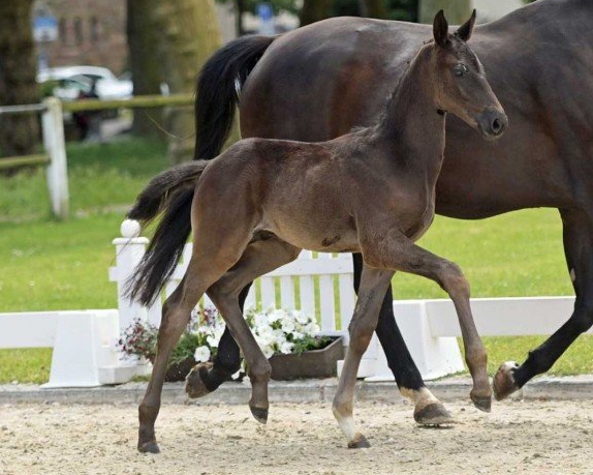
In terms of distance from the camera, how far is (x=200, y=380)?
13.0 m

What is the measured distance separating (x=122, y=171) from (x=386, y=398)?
27.1m

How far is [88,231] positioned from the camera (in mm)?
29715

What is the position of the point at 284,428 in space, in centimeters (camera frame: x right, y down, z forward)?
(-6, 92, 1302)

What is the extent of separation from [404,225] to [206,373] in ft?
7.32

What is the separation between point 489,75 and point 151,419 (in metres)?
2.41

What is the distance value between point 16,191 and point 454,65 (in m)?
23.7

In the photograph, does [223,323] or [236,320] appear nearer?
[236,320]

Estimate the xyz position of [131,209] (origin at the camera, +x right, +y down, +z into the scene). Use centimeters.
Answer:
(-75, -13, 1237)

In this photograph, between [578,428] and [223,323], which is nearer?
[578,428]

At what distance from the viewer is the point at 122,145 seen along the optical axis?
165 ft

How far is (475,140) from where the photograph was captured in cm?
1269

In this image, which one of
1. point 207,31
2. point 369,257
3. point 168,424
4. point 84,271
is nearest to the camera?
point 369,257

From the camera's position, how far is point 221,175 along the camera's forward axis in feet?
38.2

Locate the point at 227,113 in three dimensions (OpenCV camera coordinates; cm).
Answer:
(-37, -66, 1442)

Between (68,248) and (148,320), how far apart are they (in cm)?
1204

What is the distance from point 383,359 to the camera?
48.2ft

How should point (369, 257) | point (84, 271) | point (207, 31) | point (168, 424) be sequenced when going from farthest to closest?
point (207, 31), point (84, 271), point (168, 424), point (369, 257)

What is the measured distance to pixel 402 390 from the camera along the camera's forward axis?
12821 millimetres

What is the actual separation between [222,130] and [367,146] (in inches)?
124

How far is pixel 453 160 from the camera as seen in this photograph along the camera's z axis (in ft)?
41.7

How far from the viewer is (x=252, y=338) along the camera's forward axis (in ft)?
39.9

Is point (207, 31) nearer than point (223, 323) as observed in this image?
No
